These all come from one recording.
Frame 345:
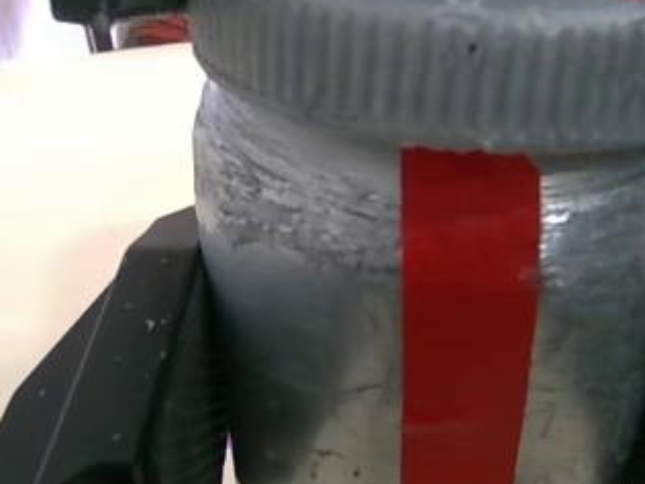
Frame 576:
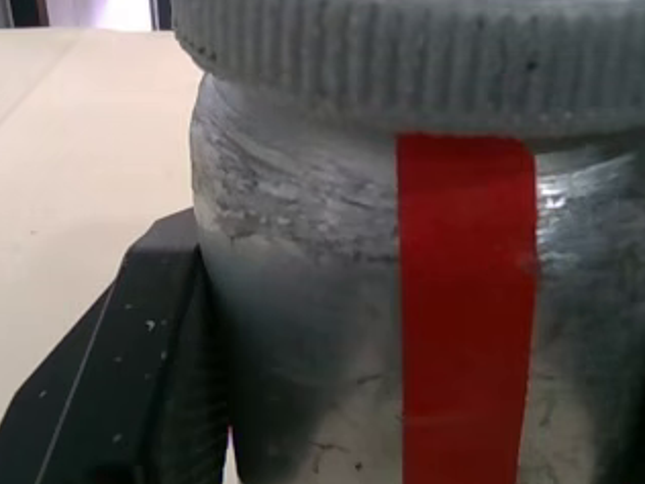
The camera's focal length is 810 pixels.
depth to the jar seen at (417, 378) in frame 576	6.5 centimeters.
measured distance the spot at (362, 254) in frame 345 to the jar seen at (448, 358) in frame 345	1.1 centimeters.
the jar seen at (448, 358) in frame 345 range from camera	6.3 centimeters.
